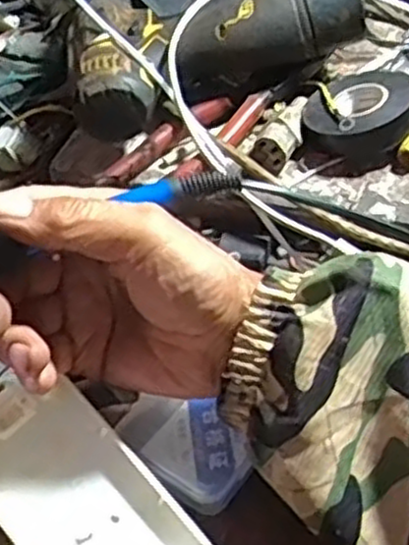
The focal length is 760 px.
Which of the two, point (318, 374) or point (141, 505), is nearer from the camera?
point (318, 374)

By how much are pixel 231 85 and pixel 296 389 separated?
0.282 meters

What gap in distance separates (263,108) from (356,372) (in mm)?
238

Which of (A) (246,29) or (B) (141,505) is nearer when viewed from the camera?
(B) (141,505)

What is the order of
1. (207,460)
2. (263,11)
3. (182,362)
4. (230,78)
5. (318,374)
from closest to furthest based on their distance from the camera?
(318,374) < (182,362) < (207,460) < (263,11) < (230,78)

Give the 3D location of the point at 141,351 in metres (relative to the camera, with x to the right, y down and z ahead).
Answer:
(-0.028, 0.035, 0.354)

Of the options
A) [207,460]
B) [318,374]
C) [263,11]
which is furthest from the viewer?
[263,11]

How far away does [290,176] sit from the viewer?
1.556 feet

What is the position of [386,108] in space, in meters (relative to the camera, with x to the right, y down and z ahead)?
(0.111, -0.100, 0.453)

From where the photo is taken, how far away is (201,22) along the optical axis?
0.488 m

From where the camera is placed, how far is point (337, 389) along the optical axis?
31.7 cm

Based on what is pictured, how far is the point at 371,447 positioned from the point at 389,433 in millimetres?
10

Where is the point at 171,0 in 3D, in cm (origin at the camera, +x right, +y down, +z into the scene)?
(-2.6, -21.4, 59.7)

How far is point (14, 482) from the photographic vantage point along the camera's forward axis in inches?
14.26

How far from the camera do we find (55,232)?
31.6cm

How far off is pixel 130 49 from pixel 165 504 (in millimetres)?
283

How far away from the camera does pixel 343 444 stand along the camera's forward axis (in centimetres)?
31.9

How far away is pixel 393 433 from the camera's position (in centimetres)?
31.2

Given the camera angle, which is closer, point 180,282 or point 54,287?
point 180,282

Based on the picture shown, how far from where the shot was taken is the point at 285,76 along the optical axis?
0.516 metres

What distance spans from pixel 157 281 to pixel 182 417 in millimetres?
107

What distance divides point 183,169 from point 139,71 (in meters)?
0.067

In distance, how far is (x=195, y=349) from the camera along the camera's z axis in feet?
1.121
